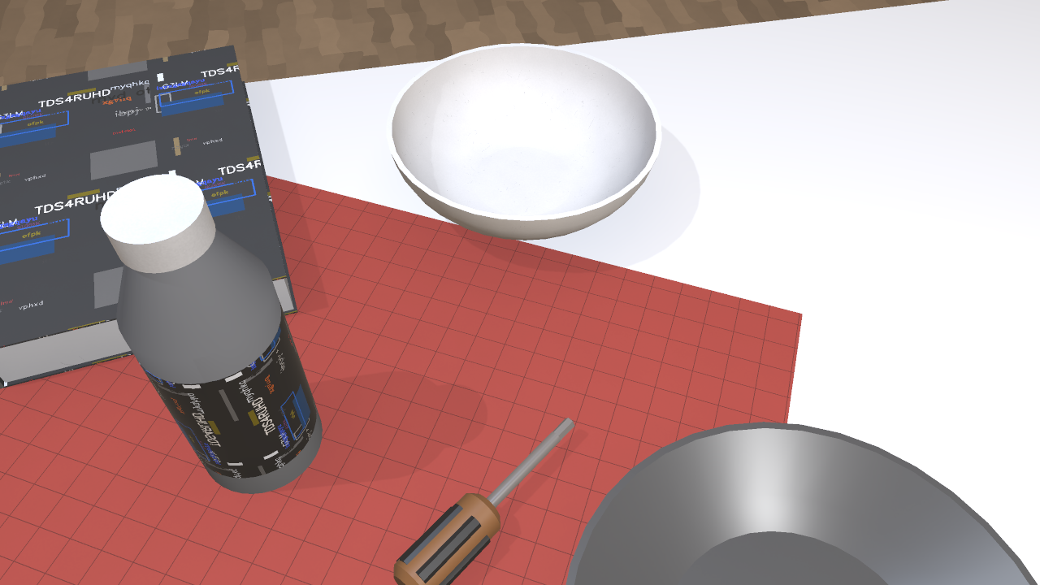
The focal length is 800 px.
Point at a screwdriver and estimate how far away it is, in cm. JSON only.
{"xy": [465, 526], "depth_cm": 30.6}
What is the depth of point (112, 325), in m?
0.364
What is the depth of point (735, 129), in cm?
49.4
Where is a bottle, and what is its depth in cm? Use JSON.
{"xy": [211, 336], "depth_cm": 25.8}
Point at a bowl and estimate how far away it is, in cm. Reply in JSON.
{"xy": [523, 139], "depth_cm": 47.7}
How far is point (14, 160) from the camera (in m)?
0.424
